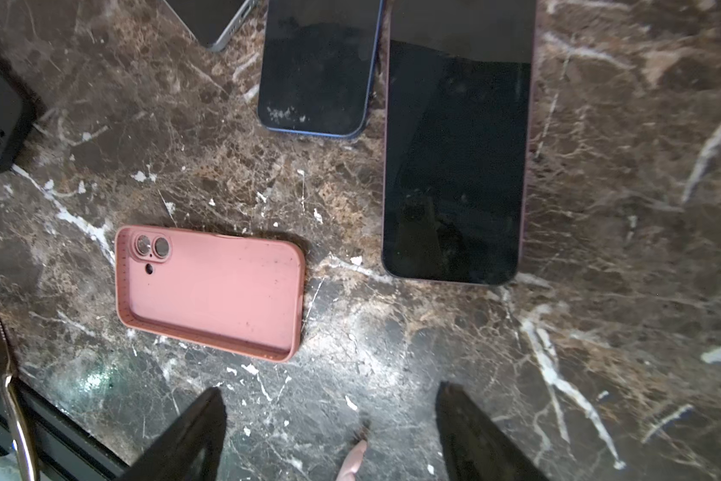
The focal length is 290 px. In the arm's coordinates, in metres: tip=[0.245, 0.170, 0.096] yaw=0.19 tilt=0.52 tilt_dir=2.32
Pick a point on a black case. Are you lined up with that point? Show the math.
Black case: pixel (5, 120)
Where the gripper would land: (369, 320)
Offset right in the picture ≈ -0.317 m
Offset up in the picture ≈ 0.141 m
Picture right, in the arm's axes = (cos(yaw), sin(yaw)) = (cos(0.19), sin(0.19)) = (0.982, 0.189)
Picture up, in the arm's axes = (-sin(yaw), cos(yaw)) = (-0.189, 0.982)
Move = offset right · picture right + offset up · picture up = -0.317 · (0.982, 0.189) + 0.141 · (-0.189, 0.982) = (-0.338, 0.079) m
Target = tip + move = (0.245, 0.170) + (-0.338, 0.079) = (-0.093, 0.249) m
Distance to move = √((-0.338)² + 0.079²) = 0.347 m
Lined up (within 0.02 m)? 0.347 ≥ 0.02, so no
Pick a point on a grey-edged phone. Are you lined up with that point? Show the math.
Grey-edged phone: pixel (210, 6)
Where the gripper would land: (369, 320)
Offset right in the picture ≈ -0.101 m
Offset up in the picture ≈ 0.188 m
Picture right, in the arm's axes = (cos(yaw), sin(yaw)) = (cos(0.19), sin(0.19)) = (0.982, 0.189)
Picture up, in the arm's axes = (-sin(yaw), cos(yaw)) = (-0.189, 0.982)
Move = offset right · picture right + offset up · picture up = -0.101 · (0.982, 0.189) + 0.188 · (-0.189, 0.982) = (-0.135, 0.166) m
Target = tip + move = (0.245, 0.170) + (-0.135, 0.166) = (0.110, 0.336) m
Distance to move = √((-0.135)² + 0.166²) = 0.214 m
Lined up (within 0.02 m)? 0.214 ≥ 0.02, so no
